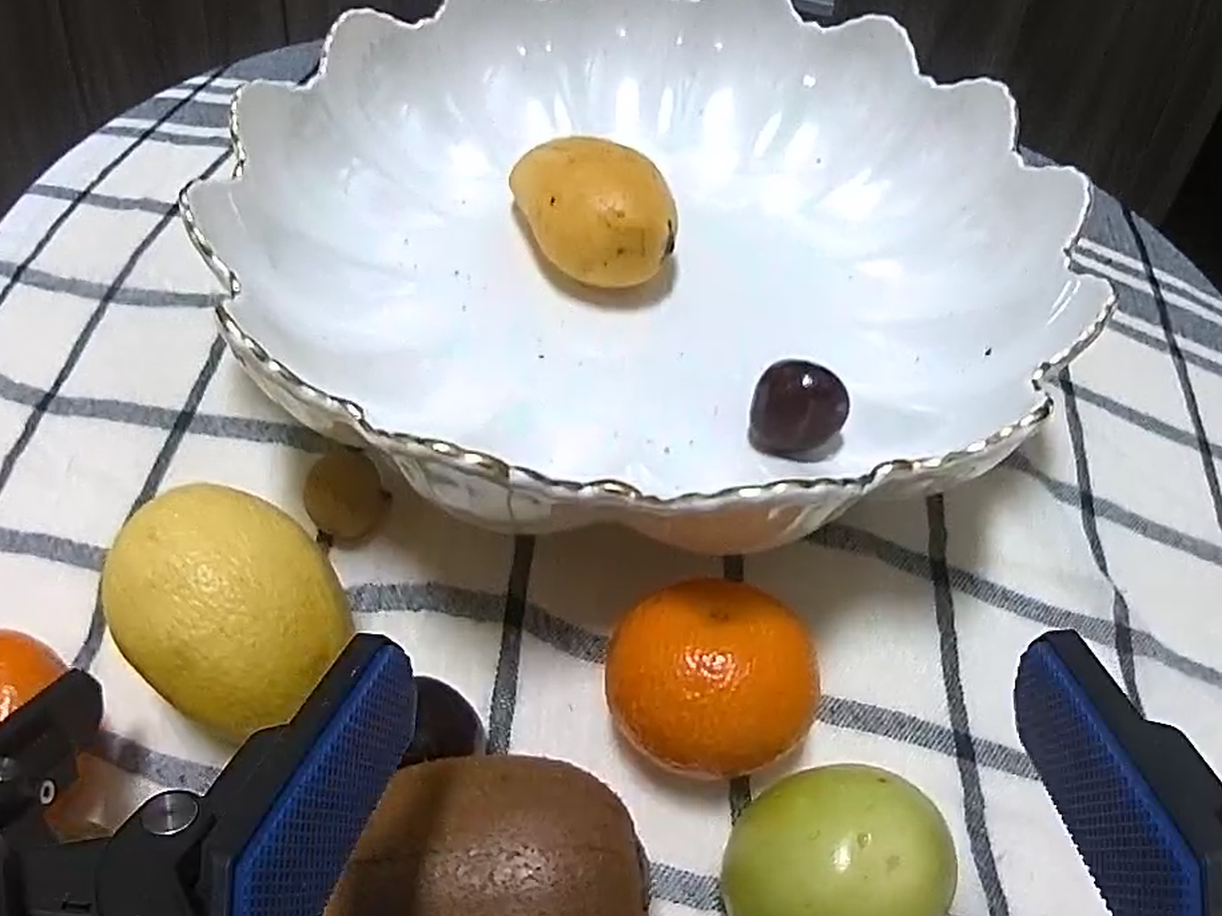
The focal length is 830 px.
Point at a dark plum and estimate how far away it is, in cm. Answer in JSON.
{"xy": [799, 407], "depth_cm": 22.5}
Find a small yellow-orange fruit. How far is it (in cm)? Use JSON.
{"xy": [592, 214], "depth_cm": 25.4}
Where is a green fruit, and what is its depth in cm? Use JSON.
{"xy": [839, 871], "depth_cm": 13.4}
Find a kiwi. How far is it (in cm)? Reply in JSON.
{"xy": [496, 895], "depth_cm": 11.4}
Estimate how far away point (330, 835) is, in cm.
8.1
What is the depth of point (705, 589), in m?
0.183
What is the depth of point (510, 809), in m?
0.126
